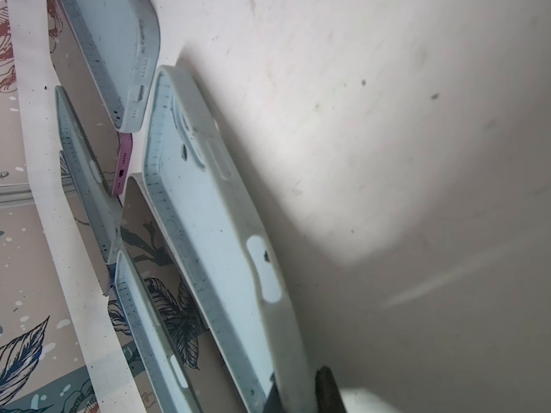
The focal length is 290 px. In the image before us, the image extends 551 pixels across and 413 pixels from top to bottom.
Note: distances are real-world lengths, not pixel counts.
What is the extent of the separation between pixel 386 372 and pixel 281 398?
3.3 centimetres

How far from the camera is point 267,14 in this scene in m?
0.090

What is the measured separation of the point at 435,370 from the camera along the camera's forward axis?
70 mm

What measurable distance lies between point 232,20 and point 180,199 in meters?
0.082

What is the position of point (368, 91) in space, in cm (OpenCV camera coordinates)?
(2.3, -2.7, 7.0)

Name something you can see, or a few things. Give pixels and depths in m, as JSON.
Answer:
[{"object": "end case", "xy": [206, 231], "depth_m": 0.137}]

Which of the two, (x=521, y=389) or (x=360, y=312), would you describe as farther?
(x=360, y=312)

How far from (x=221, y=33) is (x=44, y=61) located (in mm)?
362

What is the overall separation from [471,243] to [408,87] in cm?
3.6

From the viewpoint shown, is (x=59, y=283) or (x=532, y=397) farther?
(x=59, y=283)

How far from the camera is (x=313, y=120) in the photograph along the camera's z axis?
0.084 metres

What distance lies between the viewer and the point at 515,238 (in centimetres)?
5.3

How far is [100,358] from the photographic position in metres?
0.509

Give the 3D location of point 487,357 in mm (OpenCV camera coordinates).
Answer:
(49, 33, 60)

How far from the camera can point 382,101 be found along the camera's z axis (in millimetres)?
68

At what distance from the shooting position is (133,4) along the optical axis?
0.144 meters

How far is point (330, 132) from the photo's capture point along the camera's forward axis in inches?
3.17

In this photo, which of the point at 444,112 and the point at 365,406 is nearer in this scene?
the point at 444,112
